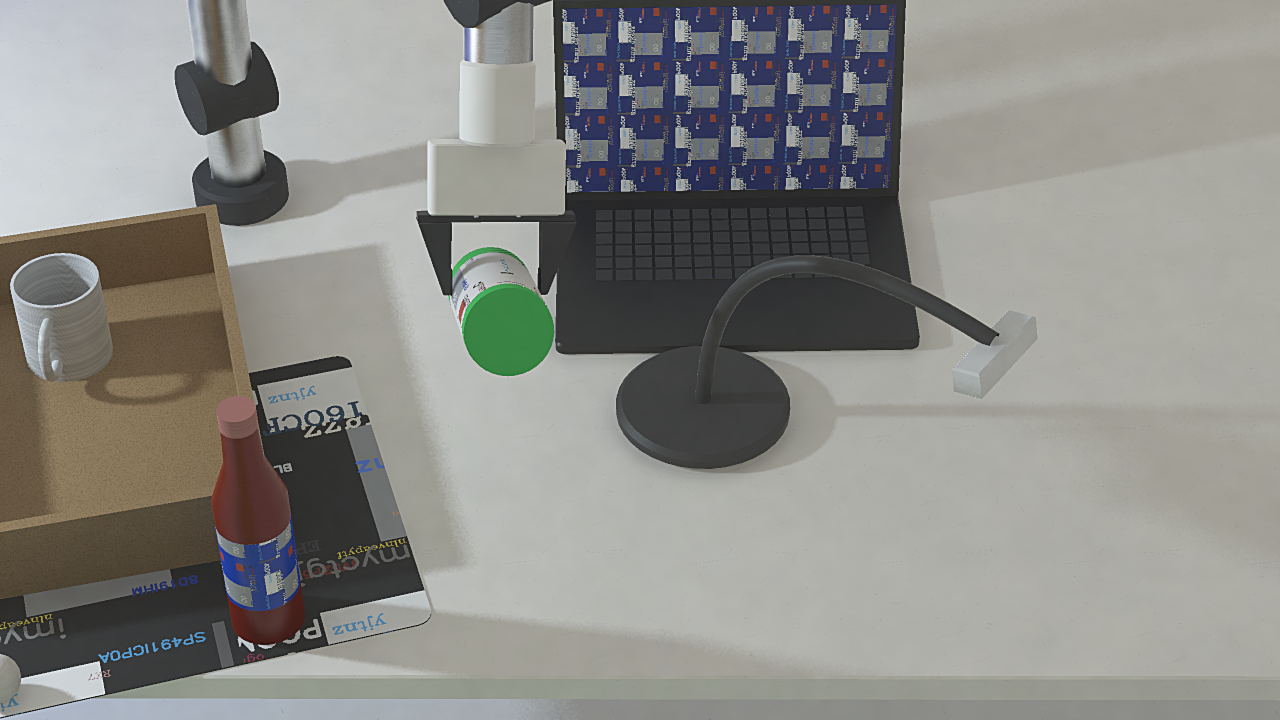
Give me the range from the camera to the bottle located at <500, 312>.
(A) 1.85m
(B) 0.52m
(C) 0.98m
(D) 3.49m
(A)
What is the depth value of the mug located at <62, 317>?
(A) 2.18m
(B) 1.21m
(A)
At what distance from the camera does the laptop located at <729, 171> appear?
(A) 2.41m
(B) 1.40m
(A)
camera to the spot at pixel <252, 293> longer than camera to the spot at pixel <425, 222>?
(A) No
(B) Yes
(B)
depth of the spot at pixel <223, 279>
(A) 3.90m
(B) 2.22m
(B)
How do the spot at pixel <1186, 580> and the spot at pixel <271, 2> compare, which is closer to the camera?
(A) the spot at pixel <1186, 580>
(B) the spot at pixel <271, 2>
(A)
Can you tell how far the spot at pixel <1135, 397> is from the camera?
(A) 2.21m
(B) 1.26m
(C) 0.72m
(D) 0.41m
(A)
